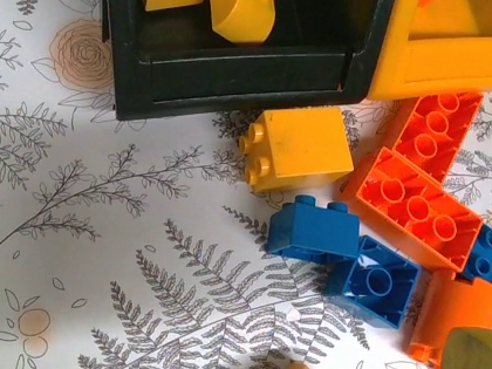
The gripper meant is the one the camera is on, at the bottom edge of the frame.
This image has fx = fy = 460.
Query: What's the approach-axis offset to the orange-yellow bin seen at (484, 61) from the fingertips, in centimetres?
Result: 16.3
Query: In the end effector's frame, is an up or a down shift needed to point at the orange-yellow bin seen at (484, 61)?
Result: up
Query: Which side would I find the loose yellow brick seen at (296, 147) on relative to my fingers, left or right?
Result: right
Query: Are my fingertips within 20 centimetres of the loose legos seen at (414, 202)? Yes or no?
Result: yes
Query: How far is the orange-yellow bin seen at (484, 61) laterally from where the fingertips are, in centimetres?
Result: right by 13.7
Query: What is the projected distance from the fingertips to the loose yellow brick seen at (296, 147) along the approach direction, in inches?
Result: 4.8
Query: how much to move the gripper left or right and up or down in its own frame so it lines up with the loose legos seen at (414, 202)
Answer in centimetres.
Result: right by 10.0; down by 3.4
